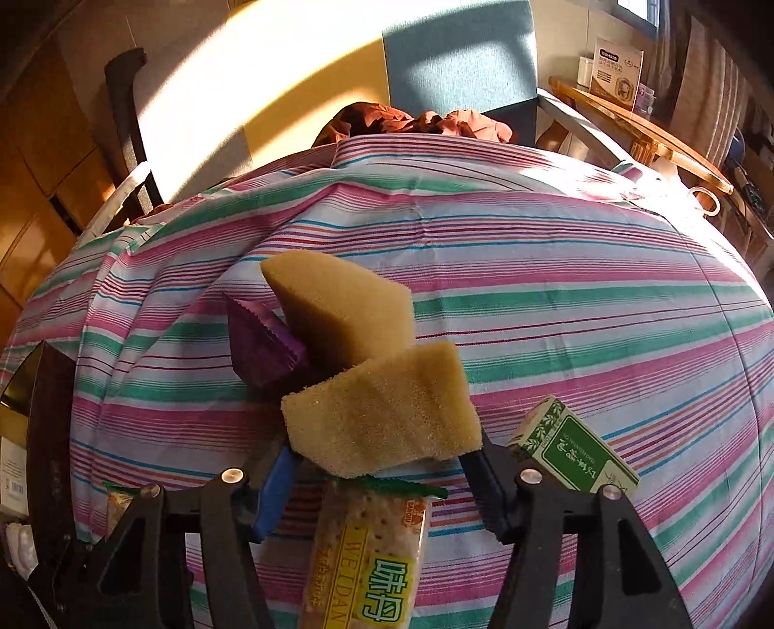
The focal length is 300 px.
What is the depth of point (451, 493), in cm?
12.9
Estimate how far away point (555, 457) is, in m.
0.104
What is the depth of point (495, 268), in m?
0.192
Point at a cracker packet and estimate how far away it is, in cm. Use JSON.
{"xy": [372, 525], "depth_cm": 10.9}
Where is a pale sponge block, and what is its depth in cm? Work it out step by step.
Location: (404, 407)
Opposite edges: (363, 363), (395, 465)
Span in the image = sqrt((395 - 363)**2 + (465 - 363)**2) = 107 px
True span ~ 3.6 cm
Distance = focal length * true span / span in the image = 300 * 3.6 / 107 = 10.1 cm
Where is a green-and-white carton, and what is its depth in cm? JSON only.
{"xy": [552, 433], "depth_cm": 11.0}
